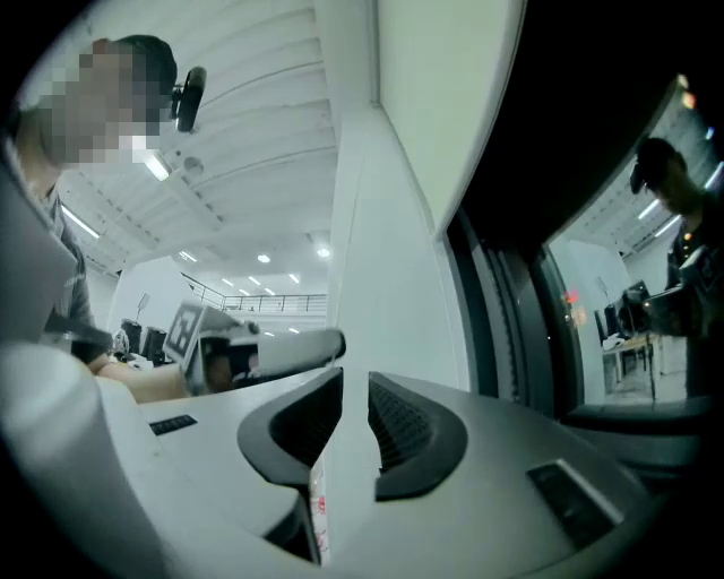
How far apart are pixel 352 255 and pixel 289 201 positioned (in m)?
1.861

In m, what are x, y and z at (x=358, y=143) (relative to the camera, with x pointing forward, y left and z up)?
(0.519, -0.002, 0.532)

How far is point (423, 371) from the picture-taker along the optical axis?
0.806ft

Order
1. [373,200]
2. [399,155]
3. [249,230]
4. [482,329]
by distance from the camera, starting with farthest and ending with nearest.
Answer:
[249,230] → [399,155] → [373,200] → [482,329]

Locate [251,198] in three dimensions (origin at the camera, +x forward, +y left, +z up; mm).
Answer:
(1638, 1209, 1014)

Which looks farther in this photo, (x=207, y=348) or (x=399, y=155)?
(x=399, y=155)

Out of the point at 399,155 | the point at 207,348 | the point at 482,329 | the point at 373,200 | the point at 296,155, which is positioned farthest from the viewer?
the point at 296,155

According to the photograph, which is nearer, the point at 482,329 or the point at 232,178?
the point at 482,329

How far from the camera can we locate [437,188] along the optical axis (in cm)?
27.0

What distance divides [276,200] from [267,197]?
11.0 centimetres

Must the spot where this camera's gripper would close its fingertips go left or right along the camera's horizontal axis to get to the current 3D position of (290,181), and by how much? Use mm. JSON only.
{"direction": "left", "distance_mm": 682}

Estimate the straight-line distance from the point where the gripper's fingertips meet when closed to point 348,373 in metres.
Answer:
0.173

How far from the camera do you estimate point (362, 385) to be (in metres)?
0.247

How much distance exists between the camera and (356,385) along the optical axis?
0.248 m

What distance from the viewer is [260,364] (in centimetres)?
11.9

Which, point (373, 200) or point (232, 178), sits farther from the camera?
point (232, 178)

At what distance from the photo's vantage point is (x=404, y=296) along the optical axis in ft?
0.964

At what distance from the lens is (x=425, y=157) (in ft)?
0.932

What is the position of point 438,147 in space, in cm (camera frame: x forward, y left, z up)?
(22.3, -13.6, 23.5)

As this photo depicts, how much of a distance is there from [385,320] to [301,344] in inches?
6.94

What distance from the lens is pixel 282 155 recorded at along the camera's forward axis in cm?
124.3

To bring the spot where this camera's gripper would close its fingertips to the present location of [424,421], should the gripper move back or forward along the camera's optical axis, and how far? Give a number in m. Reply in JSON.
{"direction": "back", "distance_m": 0.054}

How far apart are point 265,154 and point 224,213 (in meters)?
1.078

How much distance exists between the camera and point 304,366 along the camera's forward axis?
128 mm

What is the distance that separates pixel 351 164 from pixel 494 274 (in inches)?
19.30

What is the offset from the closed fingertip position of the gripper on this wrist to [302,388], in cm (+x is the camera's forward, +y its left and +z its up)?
(-3.9, 1.7, 0.8)

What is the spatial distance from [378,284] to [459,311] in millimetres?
153
